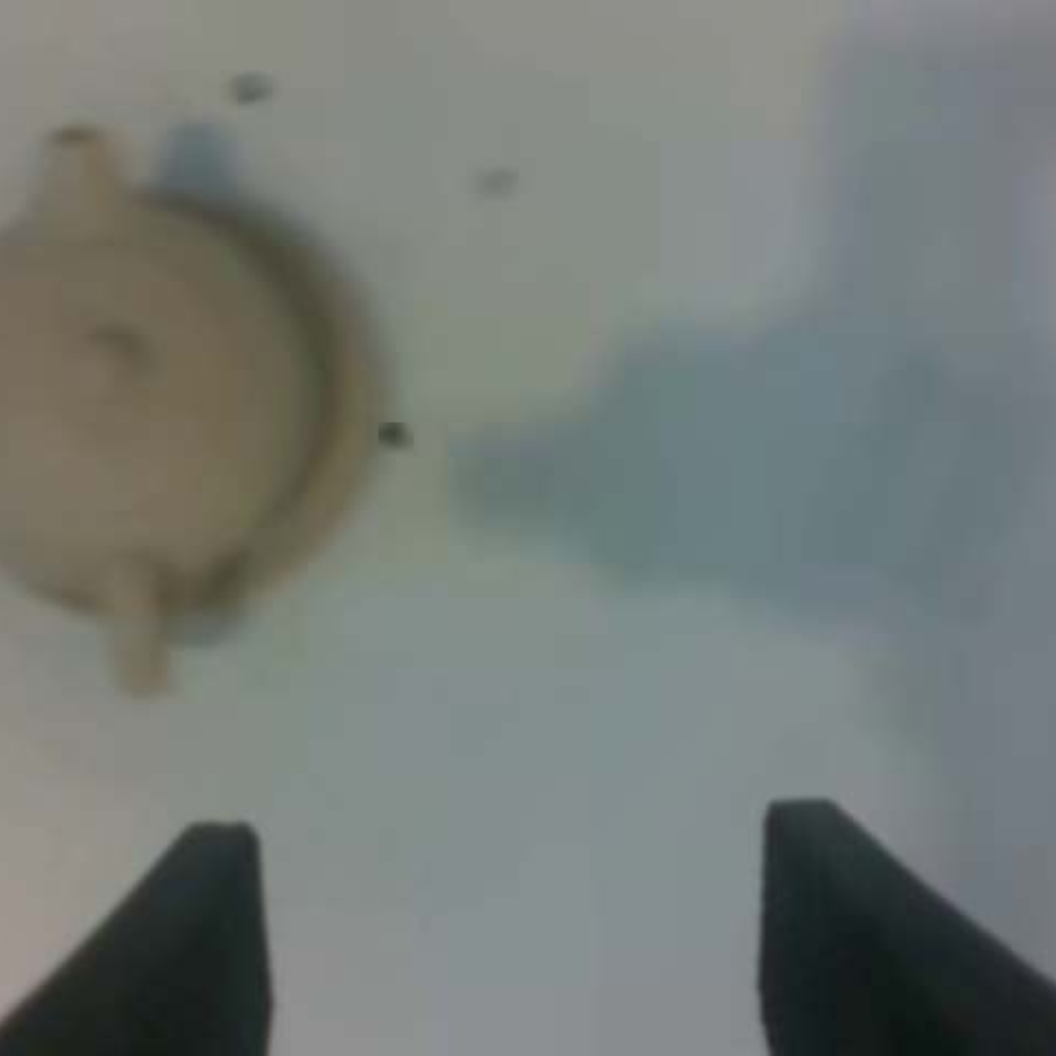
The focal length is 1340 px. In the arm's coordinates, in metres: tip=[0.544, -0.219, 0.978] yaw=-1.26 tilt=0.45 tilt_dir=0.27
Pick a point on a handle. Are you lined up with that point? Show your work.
Handle: pixel (128, 581)
Going straight down, the gripper lands at: (418, 693)
Offset right in the picture ≈ -0.065 m
Offset up in the picture ≈ 0.028 m
Picture right, in the arm's axes = (cos(yaw), sin(yaw)) = (cos(-1.26), sin(-1.26)) = (0.306, -0.952)
Picture up, in the arm's axes = (-sin(yaw), cos(yaw)) = (0.952, 0.306)
Move = offset right * picture right + offset up * picture up = -0.065 * (0.306, -0.952) + 0.028 * (0.952, 0.306) = (0.007, 0.070) m
Target = tip + move = (0.544, -0.219) + (0.007, 0.070) = (0.551, -0.149) m
Length of the move = sqrt(0.007^2 + 0.070^2) = 0.070 m
Lined up (within 0.02 m)? 0.070 >= 0.02, so no
